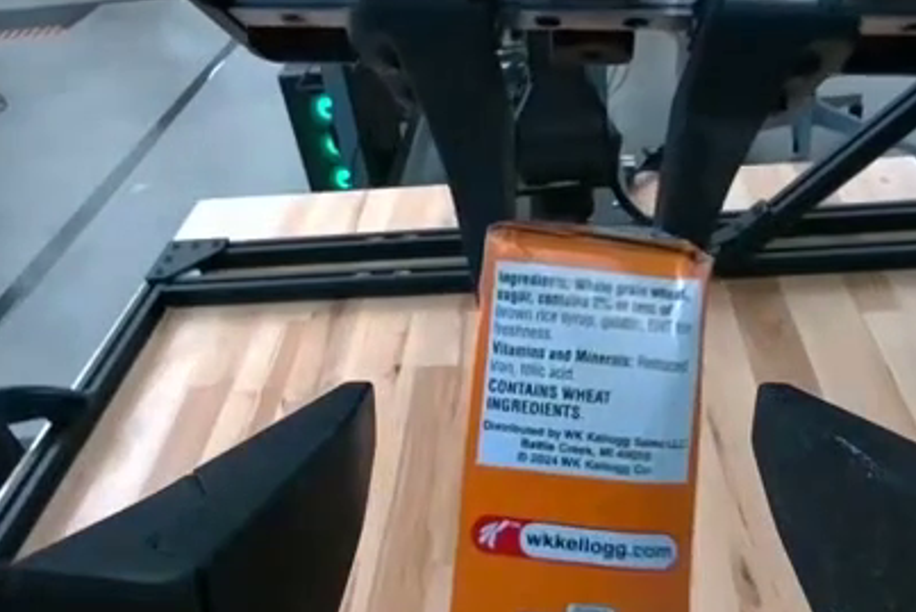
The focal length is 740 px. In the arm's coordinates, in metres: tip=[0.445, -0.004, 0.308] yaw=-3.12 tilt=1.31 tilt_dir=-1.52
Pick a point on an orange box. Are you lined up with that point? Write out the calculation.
Orange box: pixel (576, 533)
Going straight down, the gripper lands at: (580, 480)
Offset right in the picture ~ -0.002 m
Offset up in the picture ~ -0.004 m
Picture right, in the arm's axes = (cos(yaw), sin(yaw)) = (cos(-3.12), sin(-3.12)) = (-1.000, -0.022)
Picture up, in the arm's axes = (-sin(yaw), cos(yaw)) = (0.022, -1.000)
Move = offset right * picture right + offset up * picture up = -0.002 * (-1.000, -0.022) + (-0.004) * (0.022, -1.000) = (0.002, 0.004) m
Goal = tip + move = (0.445, -0.004) + (0.002, 0.004) = (0.447, 0.000) m
Length of the move = sqrt(0.002**2 + 0.004**2) = 0.004 m
Lined up (within 0.02 m)? 0.004 < 0.02, so yes
